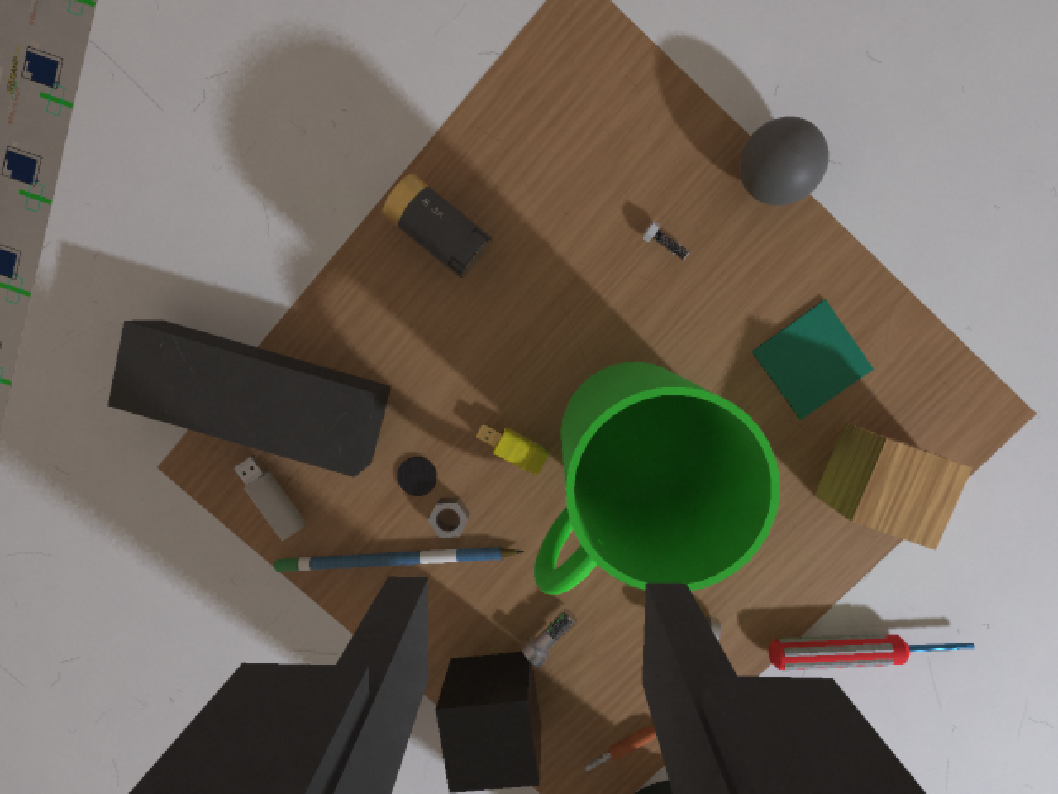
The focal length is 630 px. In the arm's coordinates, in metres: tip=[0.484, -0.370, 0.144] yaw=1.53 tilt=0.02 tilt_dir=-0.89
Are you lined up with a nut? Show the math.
Nut: at (447, 528)
Where the gripper would land: (545, 438)
Offset right in the image: about -0.053 m
Offset up in the image: about -0.051 m
Image right, in the arm's axes = (cos(yaw), sin(yaw)) = (cos(1.53), sin(1.53)) = (0.041, 0.999)
Image up, in the arm's axes = (-sin(yaw), cos(yaw)) = (-0.999, 0.041)
Move = offset right * image right + offset up * image up = -0.053 * (0.041, 0.999) + (-0.051) * (-0.999, 0.041) = (0.049, -0.055) m
Goal = tip + move = (0.484, -0.370) + (0.049, -0.055) = (0.533, -0.425) m
Distance to move = sqrt(0.049^2 + (-0.055)^2) = 0.074 m
Lined up (within 0.02 m)? 0.074 >= 0.02, so no
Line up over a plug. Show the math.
Plug: at (514, 449)
Where the gripper would land: (545, 438)
Offset right in the image: about -0.016 m
Offset up in the image: about -0.004 m
Image right, in the arm's axes = (cos(yaw), sin(yaw)) = (cos(1.53), sin(1.53)) = (0.041, 0.999)
Image up, in the arm's axes = (-sin(yaw), cos(yaw)) = (-0.999, 0.041)
Move = offset right * image right + offset up * image up = -0.016 * (0.041, 0.999) + (-0.004) * (-0.999, 0.041) = (0.003, -0.016) m
Goal = tip + move = (0.484, -0.370) + (0.003, -0.016) = (0.487, -0.386) m
Distance to move = sqrt(0.003^2 + (-0.016)^2) = 0.016 m
Lined up before the move (within 0.02 m)? 0.016 < 0.02, so yes
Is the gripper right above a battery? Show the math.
Battery: at (435, 225)
Where the gripper would land: (545, 438)
Offset right in the image: about -0.054 m
Offset up in the image: about 0.109 m
Image right, in the arm's axes = (cos(yaw), sin(yaw)) = (cos(1.53), sin(1.53)) = (0.041, 0.999)
Image up, in the arm's axes = (-sin(yaw), cos(yaw)) = (-0.999, 0.041)
Move = offset right * image right + offset up * image up = -0.054 * (0.041, 0.999) + 0.109 * (-0.999, 0.041) = (-0.111, -0.049) m
Goal = tip + move = (0.484, -0.370) + (-0.111, -0.049) = (0.373, -0.419) m
Distance to move = sqrt((-0.111)^2 + (-0.049)^2) = 0.121 m
Lined up (within 0.02 m)? 0.121 >= 0.02, so no
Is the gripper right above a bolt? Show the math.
Bolt: at (548, 639)
Where the gripper would land: (545, 438)
Offset right in the image: about 0.003 m
Offset up in the image: about -0.110 m
Image right, in the arm's axes = (cos(yaw), sin(yaw)) = (cos(1.53), sin(1.53)) = (0.041, 0.999)
Image up, in the arm's axes = (-sin(yaw), cos(yaw)) = (-0.999, 0.041)
Move = offset right * image right + offset up * image up = 0.003 * (0.041, 0.999) + (-0.110) * (-0.999, 0.041) = (0.110, -0.002) m
Goal = tip + move = (0.484, -0.370) + (0.110, -0.002) = (0.594, -0.372) m
Distance to move = sqrt(0.110^2 + (-0.002)^2) = 0.110 m
Lined up (within 0.02 m)? 0.110 >= 0.02, so no
